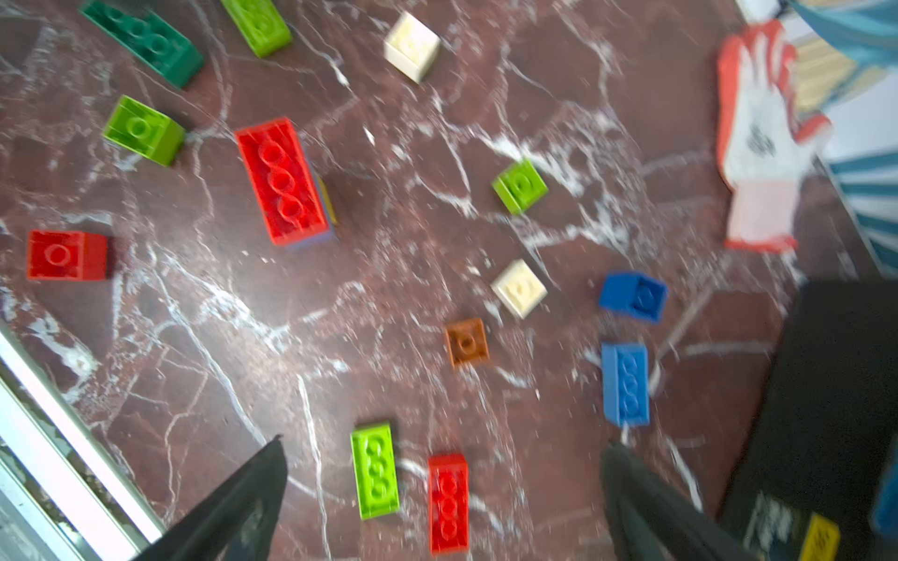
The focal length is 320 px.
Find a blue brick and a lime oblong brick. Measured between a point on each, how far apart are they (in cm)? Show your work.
Blue brick: pixel (625, 359), depth ≈ 28.7 cm
Lime oblong brick: pixel (372, 439), depth ≈ 26.2 cm
Offset in the image plane ≈ 23.1 cm
Depth offset = 28.7 - 26.2 = 2.5 cm
Total distance = sqrt(offset in the image plane^2 + depth offset^2) = sqrt(23.1^2 + 2.5^2) = 23.2 cm
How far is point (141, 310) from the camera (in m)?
0.244
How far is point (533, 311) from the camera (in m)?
0.296
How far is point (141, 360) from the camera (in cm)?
24.3
